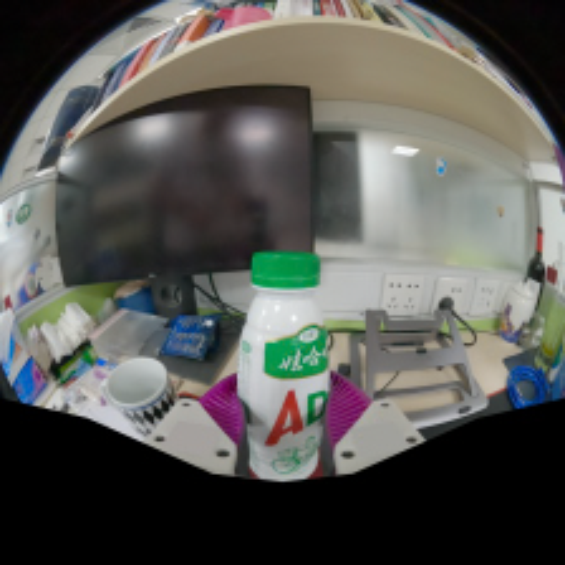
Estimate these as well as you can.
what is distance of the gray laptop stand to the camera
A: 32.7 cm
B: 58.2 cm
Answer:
A
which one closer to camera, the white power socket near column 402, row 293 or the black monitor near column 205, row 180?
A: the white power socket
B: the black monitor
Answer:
B
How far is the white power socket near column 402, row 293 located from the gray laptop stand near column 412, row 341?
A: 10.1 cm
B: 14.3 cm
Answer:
A
